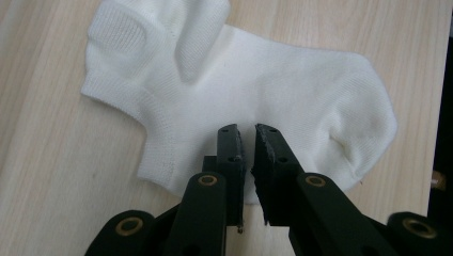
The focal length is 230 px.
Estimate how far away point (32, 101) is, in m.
0.105
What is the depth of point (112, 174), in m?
0.107
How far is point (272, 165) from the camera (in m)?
0.074
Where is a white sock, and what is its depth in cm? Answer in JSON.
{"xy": [190, 74], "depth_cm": 11.5}
